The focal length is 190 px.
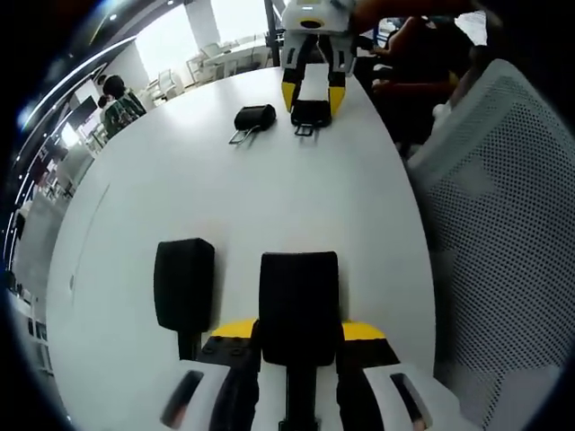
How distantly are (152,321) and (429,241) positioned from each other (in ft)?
0.947

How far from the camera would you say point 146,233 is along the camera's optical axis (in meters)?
0.180

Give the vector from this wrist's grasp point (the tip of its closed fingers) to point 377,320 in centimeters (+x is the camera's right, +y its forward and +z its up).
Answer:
(5.7, 0.3, -0.8)

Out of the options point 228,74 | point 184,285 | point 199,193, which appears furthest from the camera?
point 228,74

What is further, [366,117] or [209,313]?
[366,117]

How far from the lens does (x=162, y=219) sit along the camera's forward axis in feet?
0.608

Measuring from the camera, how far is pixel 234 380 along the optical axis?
1.92 inches

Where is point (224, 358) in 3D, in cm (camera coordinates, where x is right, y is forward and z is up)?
(-2.9, 6.1, -5.4)

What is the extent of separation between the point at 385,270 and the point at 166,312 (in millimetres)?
175

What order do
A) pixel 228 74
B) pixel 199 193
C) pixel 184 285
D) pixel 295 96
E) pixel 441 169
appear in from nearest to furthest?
pixel 184 285 → pixel 441 169 → pixel 199 193 → pixel 295 96 → pixel 228 74

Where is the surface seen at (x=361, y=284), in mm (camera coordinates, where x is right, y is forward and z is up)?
(50, 133, -42)

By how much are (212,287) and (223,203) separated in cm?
8.5

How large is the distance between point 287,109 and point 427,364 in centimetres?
35.6

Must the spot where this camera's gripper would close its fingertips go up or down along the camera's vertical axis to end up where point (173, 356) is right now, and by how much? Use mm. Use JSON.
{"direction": "down", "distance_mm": 57}

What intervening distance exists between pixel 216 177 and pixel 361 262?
0.586 ft

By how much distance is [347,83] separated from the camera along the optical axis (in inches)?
11.97

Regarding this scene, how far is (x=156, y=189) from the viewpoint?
0.213 meters

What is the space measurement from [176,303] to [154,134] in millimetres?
426

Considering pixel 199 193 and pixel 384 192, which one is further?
pixel 199 193

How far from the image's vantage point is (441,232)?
14.3cm

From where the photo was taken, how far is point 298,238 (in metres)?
0.156

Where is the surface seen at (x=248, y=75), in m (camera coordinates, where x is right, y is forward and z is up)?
(-0.137, 0.408, 0.445)

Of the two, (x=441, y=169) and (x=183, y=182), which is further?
(x=183, y=182)

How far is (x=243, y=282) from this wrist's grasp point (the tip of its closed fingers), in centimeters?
5.6

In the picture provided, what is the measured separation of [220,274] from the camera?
0.149 m

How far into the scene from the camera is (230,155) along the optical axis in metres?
0.217

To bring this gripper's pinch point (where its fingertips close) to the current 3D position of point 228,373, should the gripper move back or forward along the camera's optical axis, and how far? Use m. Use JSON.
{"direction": "back", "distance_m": 0.064}
